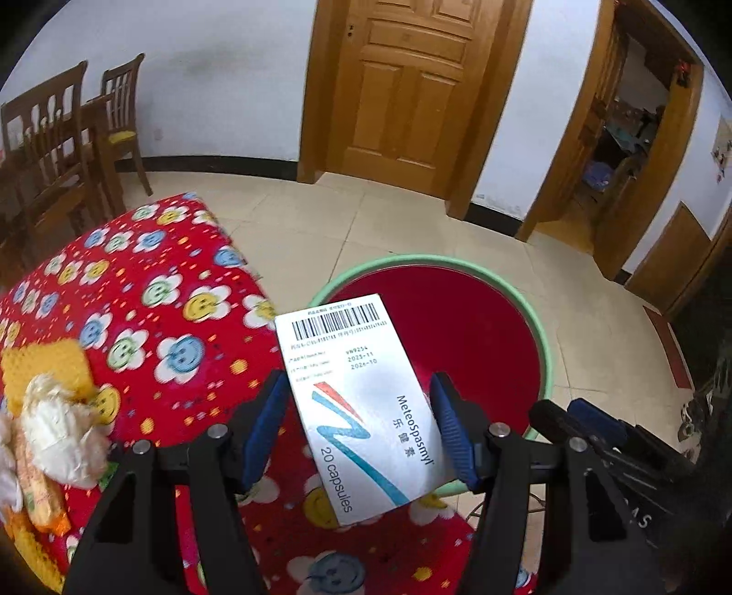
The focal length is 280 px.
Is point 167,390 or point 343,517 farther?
point 167,390

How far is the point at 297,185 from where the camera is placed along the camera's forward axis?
148.4 centimetres

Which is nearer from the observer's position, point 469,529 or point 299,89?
point 469,529

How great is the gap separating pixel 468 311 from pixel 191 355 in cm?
29.2

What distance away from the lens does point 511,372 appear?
273 mm

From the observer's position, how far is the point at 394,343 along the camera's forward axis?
0.379ft

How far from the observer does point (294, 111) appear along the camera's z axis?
1.206m

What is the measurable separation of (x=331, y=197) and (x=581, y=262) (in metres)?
1.706

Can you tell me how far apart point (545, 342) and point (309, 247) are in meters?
1.018

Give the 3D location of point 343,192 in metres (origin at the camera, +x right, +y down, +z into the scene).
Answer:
(-0.110, -0.617, 1.490)

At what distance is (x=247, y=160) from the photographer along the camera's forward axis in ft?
4.716

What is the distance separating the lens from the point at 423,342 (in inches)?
15.66

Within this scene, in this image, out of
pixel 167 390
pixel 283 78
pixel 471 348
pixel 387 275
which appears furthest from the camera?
pixel 283 78

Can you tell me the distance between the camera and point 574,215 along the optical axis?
2.065m

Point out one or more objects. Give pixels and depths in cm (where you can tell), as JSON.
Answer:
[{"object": "red flowered cloth", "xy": [151, 293], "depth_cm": 18.4}, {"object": "snack wrapper", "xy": [39, 490]}, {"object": "yellow sponge", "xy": [40, 367]}, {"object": "white capsule box", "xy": [362, 394], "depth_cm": 10.1}]

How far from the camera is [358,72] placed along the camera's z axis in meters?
1.152

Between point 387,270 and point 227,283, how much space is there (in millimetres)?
169

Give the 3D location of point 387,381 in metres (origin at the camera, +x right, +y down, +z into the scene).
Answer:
(0.009, 0.030, 0.106)
